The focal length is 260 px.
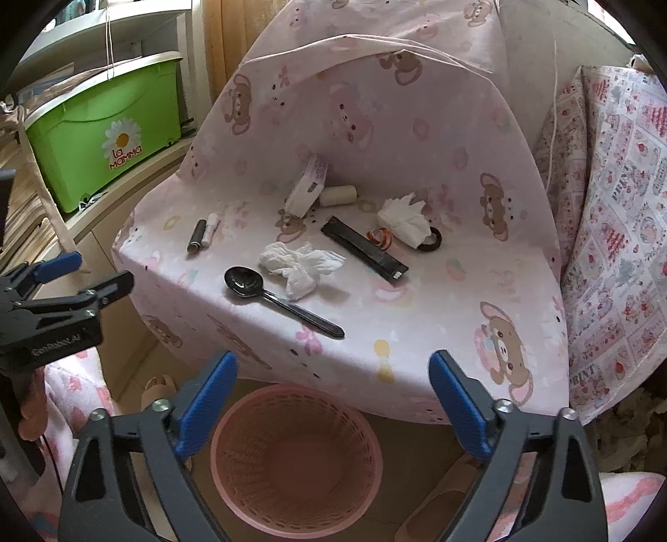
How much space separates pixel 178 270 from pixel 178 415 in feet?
0.690

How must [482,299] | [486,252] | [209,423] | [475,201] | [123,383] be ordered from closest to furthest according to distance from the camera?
[209,423]
[482,299]
[486,252]
[475,201]
[123,383]

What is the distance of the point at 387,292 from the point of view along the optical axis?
21.7 centimetres

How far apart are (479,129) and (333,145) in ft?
0.600

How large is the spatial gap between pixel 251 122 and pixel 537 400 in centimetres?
47.3

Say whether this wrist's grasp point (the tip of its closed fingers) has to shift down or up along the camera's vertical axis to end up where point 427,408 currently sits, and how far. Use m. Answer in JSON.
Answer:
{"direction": "down", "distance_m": 0.062}

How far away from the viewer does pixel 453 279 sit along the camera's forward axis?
0.227 metres

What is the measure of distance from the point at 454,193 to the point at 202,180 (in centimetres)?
36.9

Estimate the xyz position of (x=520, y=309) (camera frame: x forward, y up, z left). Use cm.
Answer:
(20.0, -2.8, -18.2)

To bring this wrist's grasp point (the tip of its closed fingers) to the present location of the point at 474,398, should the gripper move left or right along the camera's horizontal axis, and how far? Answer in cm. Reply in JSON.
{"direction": "right", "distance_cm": 4.7}

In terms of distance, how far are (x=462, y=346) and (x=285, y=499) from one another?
0.464 meters

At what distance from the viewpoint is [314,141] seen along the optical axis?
0.954 ft

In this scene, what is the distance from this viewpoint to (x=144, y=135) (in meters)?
0.427

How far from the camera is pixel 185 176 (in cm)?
34.1

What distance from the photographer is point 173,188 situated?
1.081 feet

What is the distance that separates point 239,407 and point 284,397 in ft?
0.246

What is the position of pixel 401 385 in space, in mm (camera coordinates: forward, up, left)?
(163, -72, -47)

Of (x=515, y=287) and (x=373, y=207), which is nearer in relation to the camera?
(x=515, y=287)

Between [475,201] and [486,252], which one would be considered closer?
[486,252]

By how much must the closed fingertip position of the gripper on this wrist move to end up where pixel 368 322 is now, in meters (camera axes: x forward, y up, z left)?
(0.066, 0.004, -0.026)

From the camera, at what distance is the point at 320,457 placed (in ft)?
1.470

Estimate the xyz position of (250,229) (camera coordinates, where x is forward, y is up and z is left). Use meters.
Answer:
(0.280, 0.059, 0.095)

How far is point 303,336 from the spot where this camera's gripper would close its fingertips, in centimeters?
6.2

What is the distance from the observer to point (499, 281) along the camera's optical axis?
8.87 inches

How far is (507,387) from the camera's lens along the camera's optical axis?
150mm

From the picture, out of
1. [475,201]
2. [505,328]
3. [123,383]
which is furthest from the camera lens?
[123,383]

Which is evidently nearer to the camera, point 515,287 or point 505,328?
point 505,328
